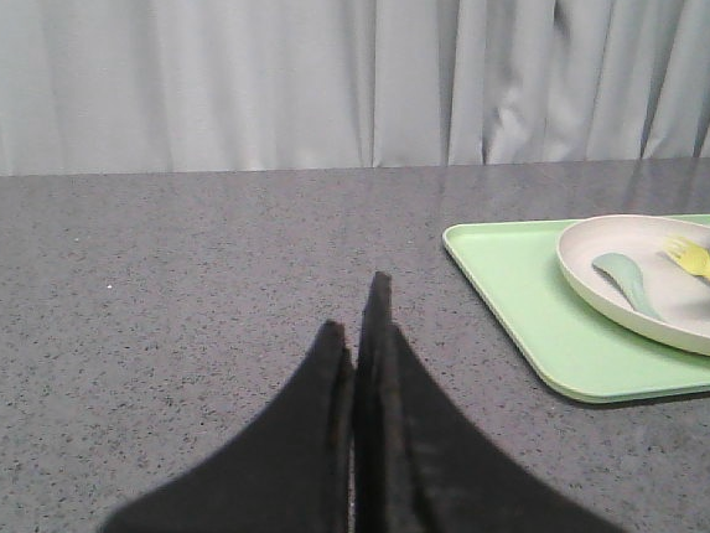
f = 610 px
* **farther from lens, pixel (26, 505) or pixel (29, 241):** Pixel (29, 241).
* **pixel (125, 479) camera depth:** 34.4 cm.
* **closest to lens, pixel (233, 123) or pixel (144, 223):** Pixel (144, 223).
